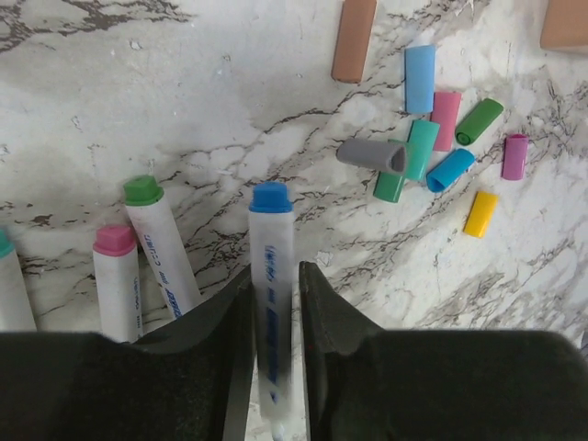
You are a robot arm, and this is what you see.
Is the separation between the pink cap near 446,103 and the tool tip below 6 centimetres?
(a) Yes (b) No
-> (b) No
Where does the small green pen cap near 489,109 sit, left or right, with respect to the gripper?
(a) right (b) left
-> (a) right
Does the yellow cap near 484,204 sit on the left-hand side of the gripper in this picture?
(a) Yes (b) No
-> (b) No
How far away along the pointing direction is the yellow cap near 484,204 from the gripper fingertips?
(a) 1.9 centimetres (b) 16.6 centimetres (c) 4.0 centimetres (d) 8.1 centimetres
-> (d) 8.1 centimetres
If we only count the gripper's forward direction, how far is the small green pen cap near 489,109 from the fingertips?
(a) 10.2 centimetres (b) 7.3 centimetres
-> (a) 10.2 centimetres
